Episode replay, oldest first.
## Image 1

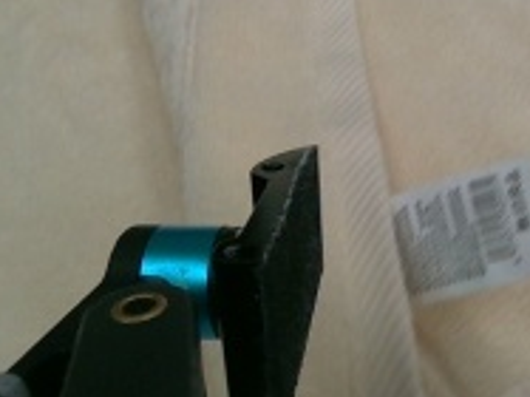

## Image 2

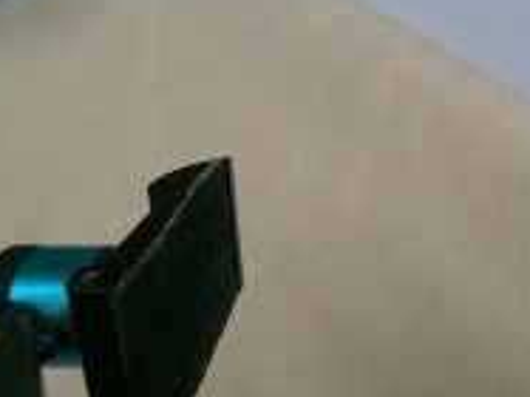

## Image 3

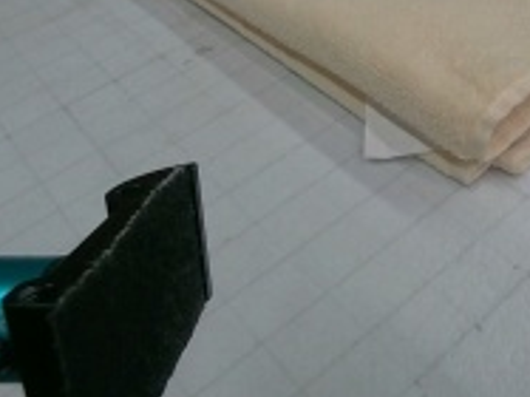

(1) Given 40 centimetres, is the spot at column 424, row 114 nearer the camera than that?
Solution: yes
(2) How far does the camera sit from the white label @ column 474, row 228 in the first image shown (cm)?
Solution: 16.8 centimetres
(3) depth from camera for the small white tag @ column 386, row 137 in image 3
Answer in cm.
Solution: 21.9 centimetres
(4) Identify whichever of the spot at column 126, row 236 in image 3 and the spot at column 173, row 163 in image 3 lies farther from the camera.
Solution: the spot at column 173, row 163 in image 3
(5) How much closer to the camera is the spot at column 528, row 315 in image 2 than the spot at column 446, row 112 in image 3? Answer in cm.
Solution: 4.0 centimetres
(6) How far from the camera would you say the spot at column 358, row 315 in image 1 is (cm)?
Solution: 16.6 centimetres
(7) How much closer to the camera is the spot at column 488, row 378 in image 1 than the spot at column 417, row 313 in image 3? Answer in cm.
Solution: 2.3 centimetres
